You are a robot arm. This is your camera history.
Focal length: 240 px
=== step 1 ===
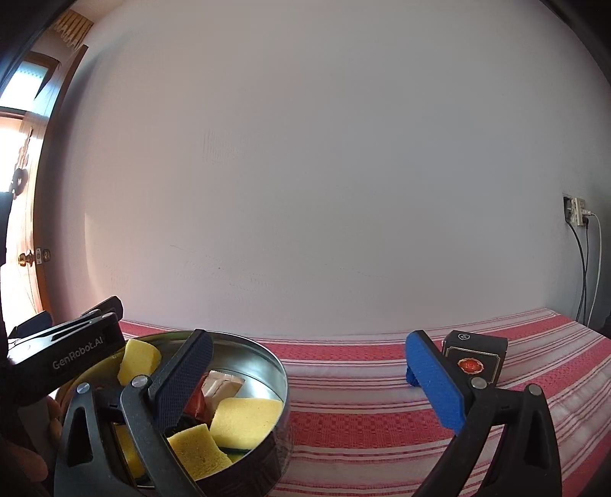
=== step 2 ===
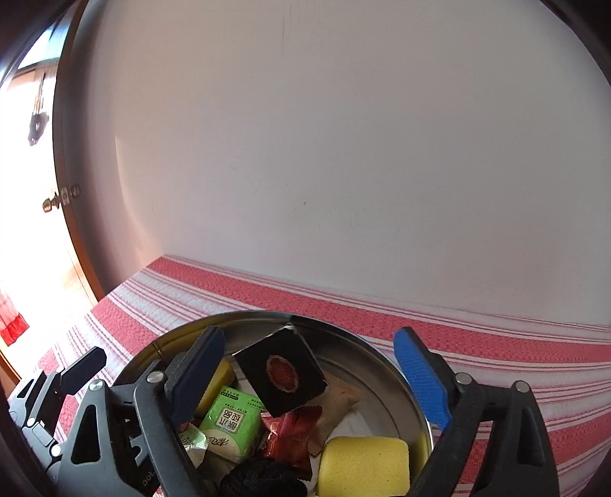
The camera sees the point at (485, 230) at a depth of 23.3 cm.
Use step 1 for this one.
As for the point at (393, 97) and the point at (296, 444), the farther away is the point at (393, 97).
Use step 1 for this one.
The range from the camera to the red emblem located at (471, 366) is 21.1 cm.
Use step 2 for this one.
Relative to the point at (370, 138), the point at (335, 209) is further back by 5.7 cm.
